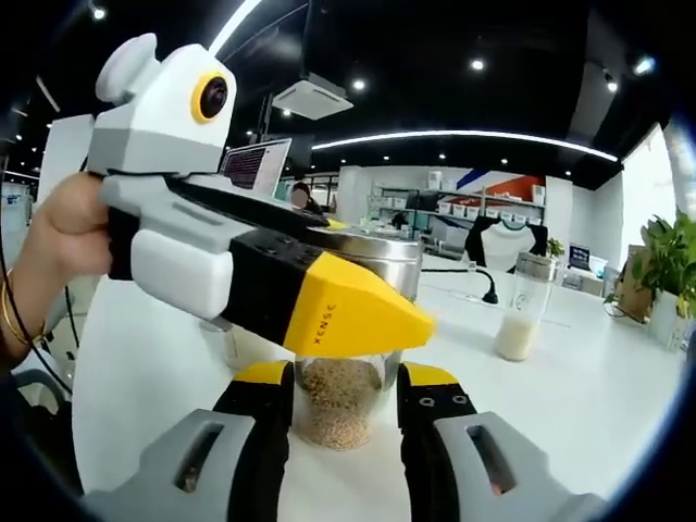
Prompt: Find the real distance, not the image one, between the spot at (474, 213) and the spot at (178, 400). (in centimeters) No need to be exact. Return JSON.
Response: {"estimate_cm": 522}

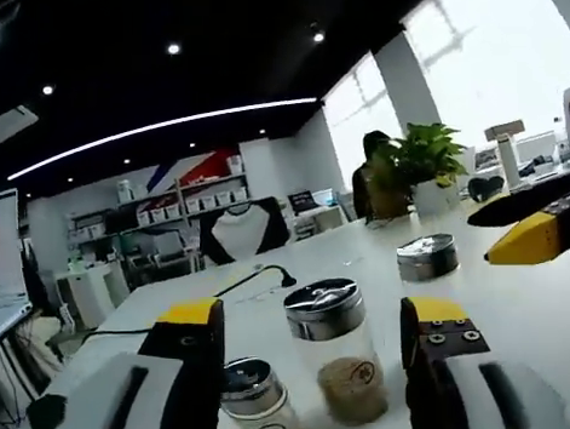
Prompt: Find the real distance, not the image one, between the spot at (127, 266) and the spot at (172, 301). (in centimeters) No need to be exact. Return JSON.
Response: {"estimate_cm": 327}

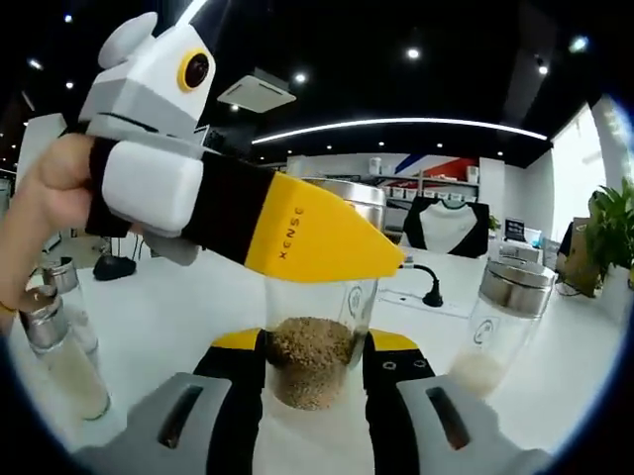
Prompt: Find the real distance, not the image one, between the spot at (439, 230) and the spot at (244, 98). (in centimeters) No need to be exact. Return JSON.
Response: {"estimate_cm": 323}

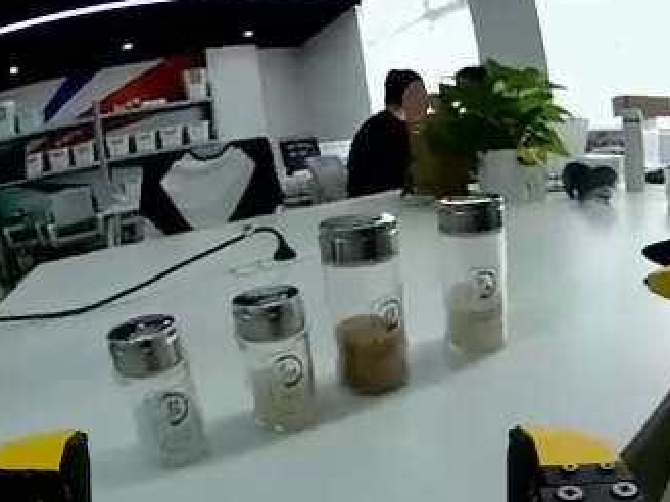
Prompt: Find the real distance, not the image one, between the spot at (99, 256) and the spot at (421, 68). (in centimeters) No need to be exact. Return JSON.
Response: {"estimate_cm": 340}

